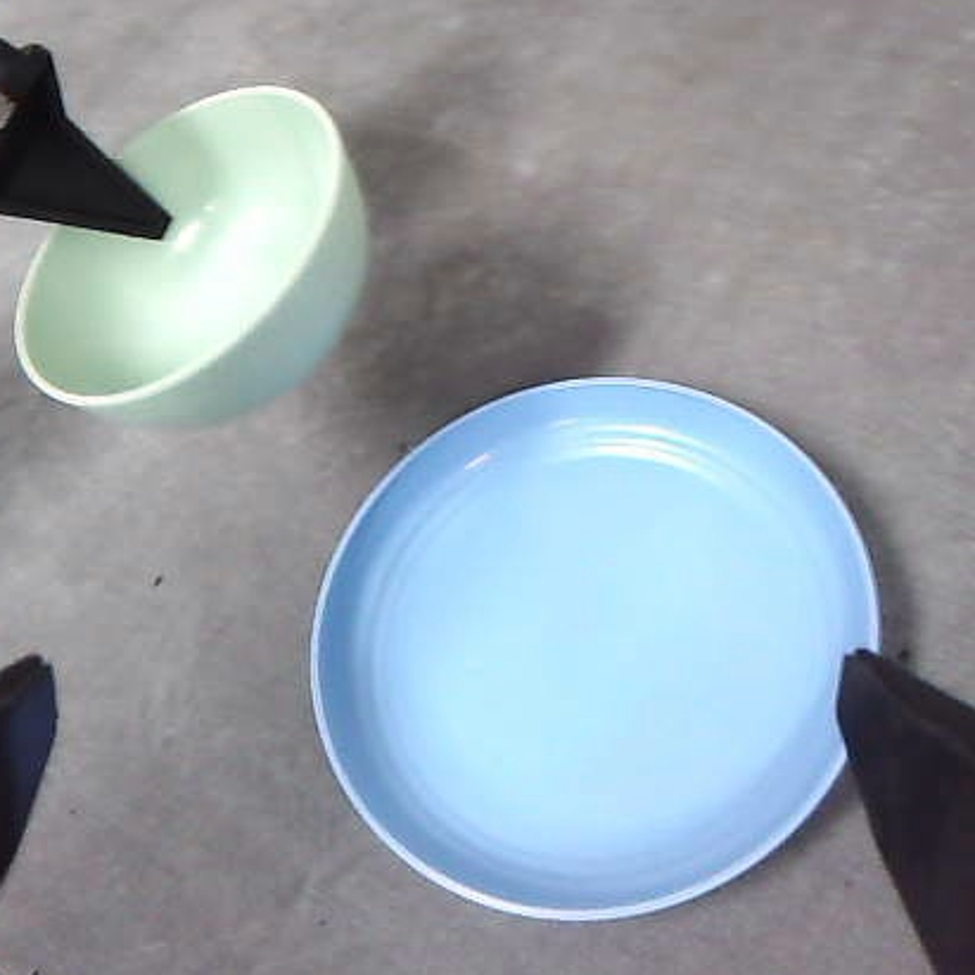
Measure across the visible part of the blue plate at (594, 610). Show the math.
True span ≈ 19.8 cm
Opposite edges: (516, 911), (663, 385)
Apparent span = √((663 - 516)² + (911 - 385)²) = 546 px
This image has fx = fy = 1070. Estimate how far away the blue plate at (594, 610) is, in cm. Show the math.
Depth = focal length × true span / apparent span = 1070 × 19.8 / 546 = 38.8 cm
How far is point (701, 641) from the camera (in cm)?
38.1
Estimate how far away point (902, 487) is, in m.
0.39
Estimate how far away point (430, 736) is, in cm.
38.9
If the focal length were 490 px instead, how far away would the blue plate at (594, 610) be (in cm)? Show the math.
Depth = focal length × true span / apparent span = 490 × 19.8 / 546 = 17.8 cm
